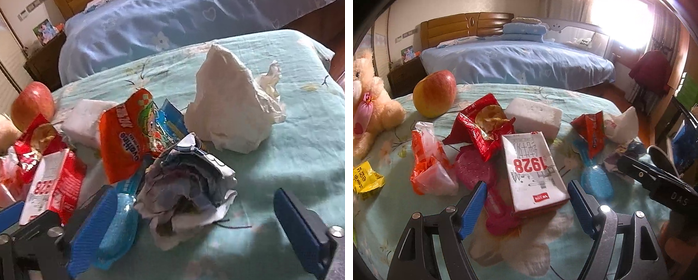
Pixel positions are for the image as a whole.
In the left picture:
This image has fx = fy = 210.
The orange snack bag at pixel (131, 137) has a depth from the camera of 164 millimetres.
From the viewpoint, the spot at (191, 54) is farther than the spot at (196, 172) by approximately 155 millimetres.
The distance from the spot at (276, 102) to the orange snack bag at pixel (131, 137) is 109 millimetres.
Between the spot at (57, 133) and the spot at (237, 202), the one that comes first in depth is the spot at (237, 202).
